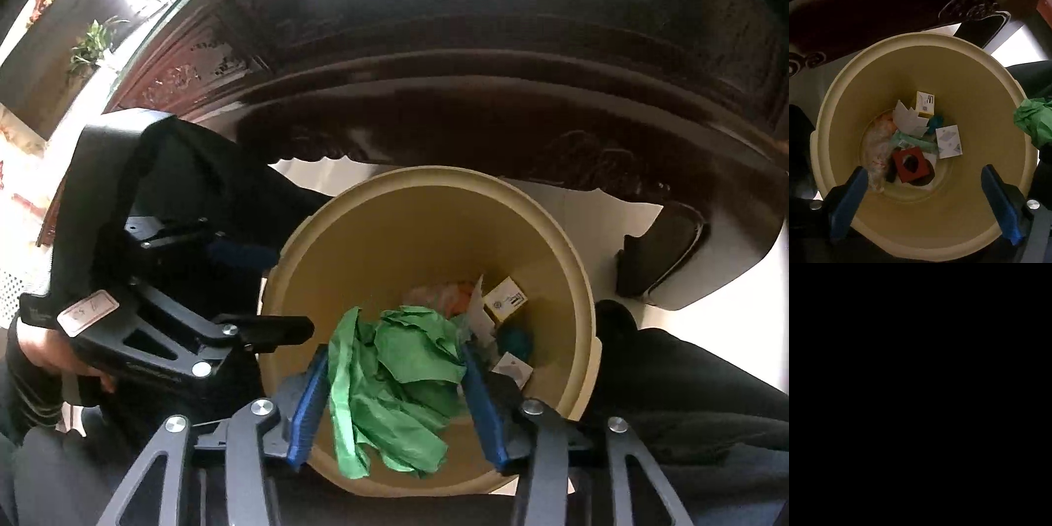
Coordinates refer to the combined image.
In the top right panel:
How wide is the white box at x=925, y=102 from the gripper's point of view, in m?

Approximately 0.037 meters.

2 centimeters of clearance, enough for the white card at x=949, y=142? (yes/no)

no

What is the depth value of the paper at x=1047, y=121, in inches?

I'd say 4.1 inches.

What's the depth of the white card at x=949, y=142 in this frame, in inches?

16.5 inches, roughly.

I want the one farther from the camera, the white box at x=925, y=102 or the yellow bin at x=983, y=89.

the white box

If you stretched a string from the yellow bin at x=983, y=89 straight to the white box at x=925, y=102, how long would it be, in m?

Roughly 0.121 meters in a straight line.

